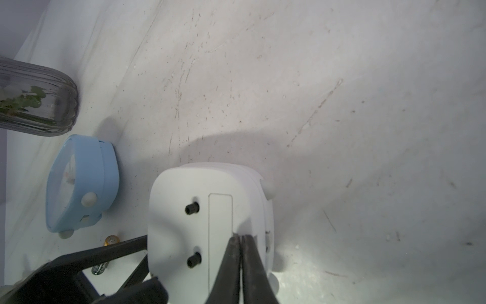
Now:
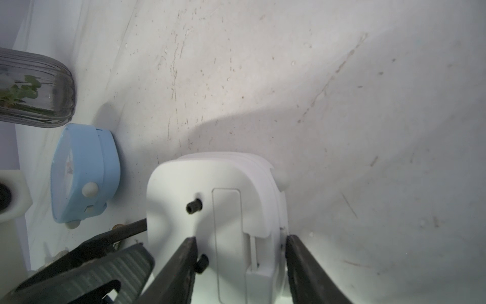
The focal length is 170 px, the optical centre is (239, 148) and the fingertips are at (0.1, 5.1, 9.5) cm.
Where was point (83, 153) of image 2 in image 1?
[85, 163]
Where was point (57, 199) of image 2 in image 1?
[52, 208]
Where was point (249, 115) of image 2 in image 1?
[245, 137]
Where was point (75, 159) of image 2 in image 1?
[77, 168]
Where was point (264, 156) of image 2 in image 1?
[256, 170]
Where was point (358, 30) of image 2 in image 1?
[336, 76]
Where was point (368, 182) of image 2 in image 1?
[345, 201]
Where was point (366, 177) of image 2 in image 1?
[343, 196]
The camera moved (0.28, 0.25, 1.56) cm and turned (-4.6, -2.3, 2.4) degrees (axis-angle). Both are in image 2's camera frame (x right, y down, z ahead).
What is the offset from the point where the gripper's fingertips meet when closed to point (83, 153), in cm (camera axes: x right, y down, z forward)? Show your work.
Same point in image 1: (85, 163)
Lens distortion: small
With the camera's turn undone = (85, 163) rotated by (4.6, 2.3, -2.4) degrees = (98, 155)
Parallax in x = 98 - 83 = 15 px
Pixels from centre = 98 - 239 = -141 px
Depth = (focal length * move right - pixels from centre * move ahead) / parallax = (170 * 0.28 - (-141) * 1.56) / 15 = (47.6 - (-219.96)) / 15 = 267.56 / 15 = 17.8 cm
Right of the camera = (x - centre x) * depth / focal length = (83 - 239) * 17.8 / 170 = -16.3 cm
Down from the camera = (y - centre y) * depth / focal length = (153 - 148) * 17.8 / 170 = 0.5 cm
From the fingertips = (right, down, depth) - fingertips = (-16.3, 0.5, 17.8) - (0.1, 5.1, 9.5) = (-16.4, -4.6, 8.3) cm
Between the fingers? no
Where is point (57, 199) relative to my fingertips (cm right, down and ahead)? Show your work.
Same point in image 1: (52, 208)
Lens distortion: small
With the camera's turn undone = (52, 208) rotated by (4.6, 2.3, -2.4) degrees = (73, 198)
Parallax in x = 73 - 57 = 16 px
Pixels from centre = 73 - 239 = -166 px
Depth = (focal length * move right - pixels from centre * move ahead) / parallax = (170 * 0.28 - (-166) * 1.56) / 16 = (47.6 - (-258.96)) / 16 = 306.56 / 16 = 19.2 cm
Right of the camera ~ -20.7 cm
Down from the camera ~ 5.4 cm
From the fingertips = (right, down, depth) - fingertips = (-20.7, 5.4, 19.2) - (0.1, 5.1, 9.5) = (-20.8, 0.3, 9.7) cm
Between the fingers? no
